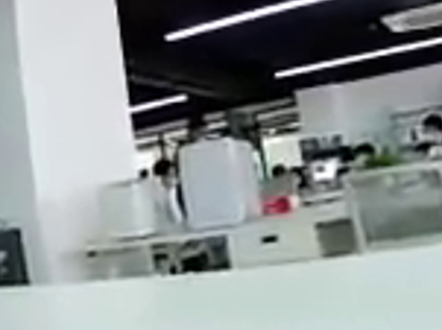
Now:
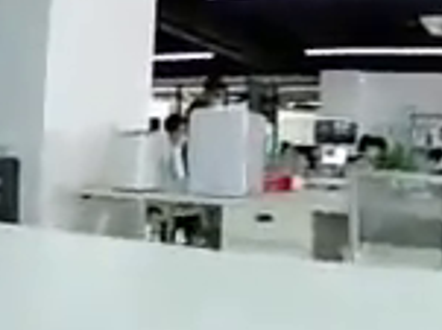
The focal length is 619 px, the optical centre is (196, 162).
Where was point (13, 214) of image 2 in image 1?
[23, 279]
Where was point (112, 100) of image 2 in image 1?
[98, 158]
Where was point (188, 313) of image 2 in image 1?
[219, 320]
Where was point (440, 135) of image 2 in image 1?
[423, 129]
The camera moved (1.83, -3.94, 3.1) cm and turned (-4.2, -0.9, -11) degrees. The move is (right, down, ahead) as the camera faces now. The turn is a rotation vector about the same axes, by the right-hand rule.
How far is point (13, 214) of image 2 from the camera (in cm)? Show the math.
Match in image 1: (23, 279)
Lens distortion: too large to triangulate
Estimated depth ≈ 324.8 cm
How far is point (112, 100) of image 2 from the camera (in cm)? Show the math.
Match in image 1: (98, 158)
Lens distortion: small
Without the rotation = (98, 158) rotated by (4.2, 0.9, 11) degrees = (114, 95)
Disparity in y = 95 − 100 = -5 px, too small to triangulate
Estimated depth ≈ 374.0 cm
